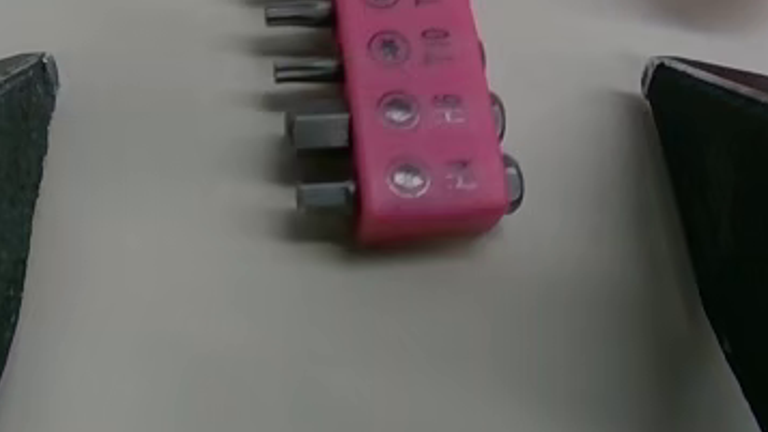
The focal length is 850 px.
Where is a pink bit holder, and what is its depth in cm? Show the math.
Pixel: (414, 117)
Edge pixels: (277, 71), (475, 35)
Size in the image = sqrt((475 - 277)^2 + (71 - 35)^2) = 201 px
True size: about 2.2 cm
Distance = focal length * true size / size in the image = 850 * 2.2 / 201 = 9.3 cm
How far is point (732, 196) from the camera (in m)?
0.081
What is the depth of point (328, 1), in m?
0.097
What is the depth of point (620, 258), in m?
0.094
